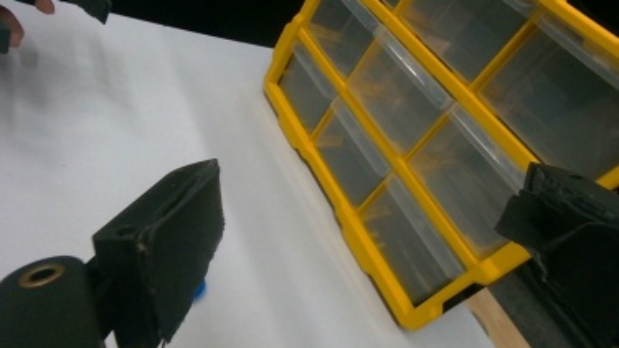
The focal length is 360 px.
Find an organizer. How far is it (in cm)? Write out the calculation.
Position in the image: (446, 79)
Edge pixels: (317, 180), (578, 14)
Size in the image = sqrt((578 - 317)^2 + (180 - 14)^2) = 309 px
Actual size ≈ 31.1 cm
Distance from the camera = focal length * actual size / size in the image = 360 * 31.1 / 309 = 36.2 cm
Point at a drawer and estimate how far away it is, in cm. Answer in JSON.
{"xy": [471, 177], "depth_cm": 31.9}
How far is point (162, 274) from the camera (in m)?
0.067
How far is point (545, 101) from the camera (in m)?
0.276
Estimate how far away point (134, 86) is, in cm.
42.1
